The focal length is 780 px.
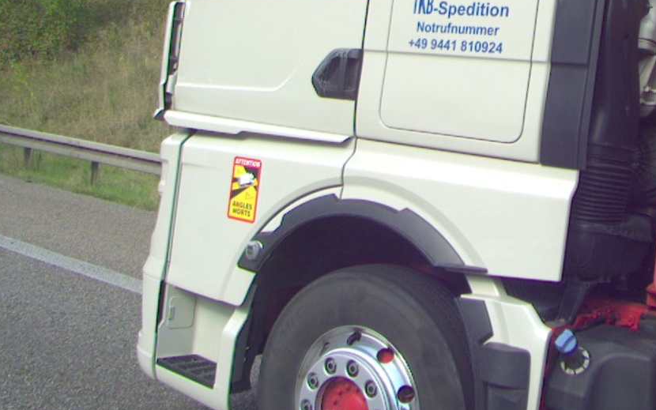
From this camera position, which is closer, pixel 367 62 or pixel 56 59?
pixel 367 62

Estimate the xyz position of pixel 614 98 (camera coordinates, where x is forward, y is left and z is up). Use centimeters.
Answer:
(230, -89, 31)

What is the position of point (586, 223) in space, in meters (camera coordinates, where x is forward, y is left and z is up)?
(2.32, -0.79, -0.06)

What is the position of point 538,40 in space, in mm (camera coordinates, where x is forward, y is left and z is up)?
(2431, -681, 512)

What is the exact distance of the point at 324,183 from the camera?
118 inches

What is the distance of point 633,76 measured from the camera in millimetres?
2325

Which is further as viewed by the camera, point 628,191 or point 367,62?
point 367,62

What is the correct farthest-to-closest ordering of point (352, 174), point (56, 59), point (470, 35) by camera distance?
point (56, 59) > point (352, 174) > point (470, 35)

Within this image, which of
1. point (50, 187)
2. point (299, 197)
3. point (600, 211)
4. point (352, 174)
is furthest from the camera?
point (50, 187)

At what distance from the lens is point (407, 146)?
2.82m

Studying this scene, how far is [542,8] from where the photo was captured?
243cm

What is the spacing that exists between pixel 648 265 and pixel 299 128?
143 cm

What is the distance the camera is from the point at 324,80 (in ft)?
10.0

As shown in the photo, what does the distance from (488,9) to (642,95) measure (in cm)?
59

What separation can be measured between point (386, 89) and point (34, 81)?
77.5 feet

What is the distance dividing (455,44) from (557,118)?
1.53ft

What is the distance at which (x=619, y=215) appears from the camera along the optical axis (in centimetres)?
244

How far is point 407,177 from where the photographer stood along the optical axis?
2.78 m

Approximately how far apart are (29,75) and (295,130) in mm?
23198

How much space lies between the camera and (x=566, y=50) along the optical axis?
2379 millimetres

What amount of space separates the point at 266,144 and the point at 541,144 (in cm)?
126

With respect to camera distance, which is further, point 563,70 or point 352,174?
point 352,174

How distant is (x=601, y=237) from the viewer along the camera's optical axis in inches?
93.0
